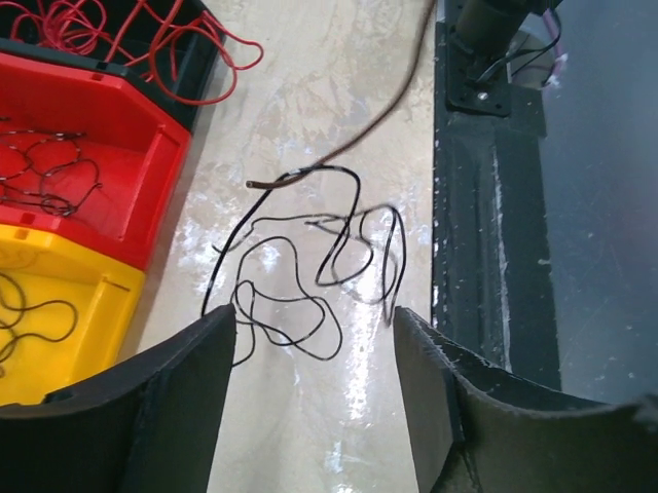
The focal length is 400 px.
how far the spot at pixel x=171, y=229 from the spot at pixel x=50, y=271
(in centimetres)
Answer:
The distance of the spot at pixel x=171, y=229 from the spot at pixel x=50, y=271 is about 9 centimetres.
How far away from the viewer does the spot at pixel x=424, y=151 sit in centimetres?
Answer:
The z-distance from the camera to the spot at pixel x=424, y=151 is 40 centimetres.
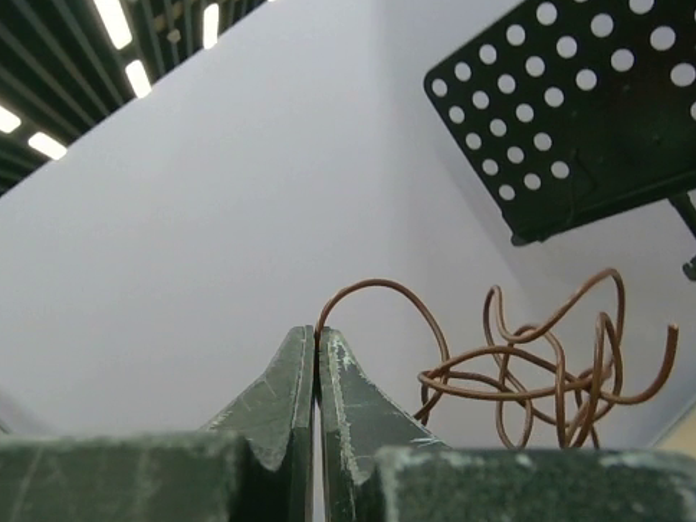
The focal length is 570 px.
how far the spot at pixel x=122, y=519 from the spot at pixel x=243, y=56
(in centimetres)
Answer:
The distance of the spot at pixel x=122, y=519 from the spot at pixel x=243, y=56 is about 83 centimetres.
How far away from the viewer does the spot at pixel x=588, y=342 sit in centimetres?
Answer:
The z-distance from the camera to the spot at pixel x=588, y=342 is 95 centimetres.
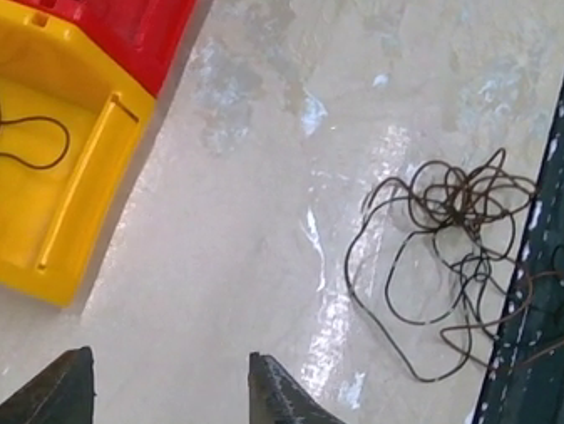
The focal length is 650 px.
how far the spot at pixel x=223, y=255 from the spot at pixel x=283, y=191
(in centimetres)
Answer:
The distance of the spot at pixel x=223, y=255 from the spot at pixel x=283, y=191 is about 5 centimetres.
How far away from the viewer does the spot at pixel x=260, y=113 sit in centimetres?
Answer:
The z-distance from the camera to the spot at pixel x=260, y=113 is 39 centimetres.
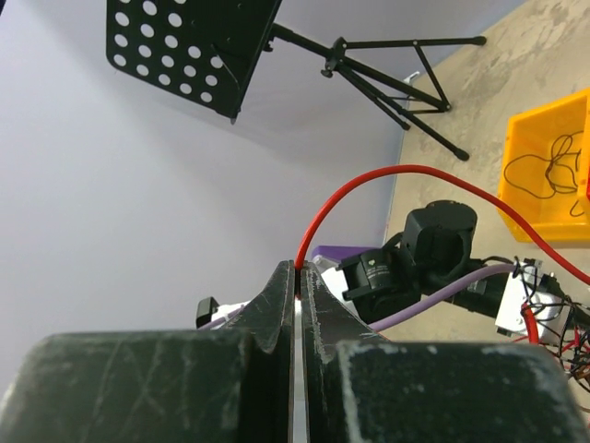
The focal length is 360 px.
how far the spot at pixel x=193, y=52 from the spot at pixel x=186, y=196
(in centimetres)
Answer:
The distance of the spot at pixel x=193, y=52 from the spot at pixel x=186, y=196 is about 30 centimetres.
How far away from the viewer does the spot at pixel x=128, y=138 sit in centimetres?
Answer:
The z-distance from the camera to the spot at pixel x=128, y=138 is 78 centimetres.
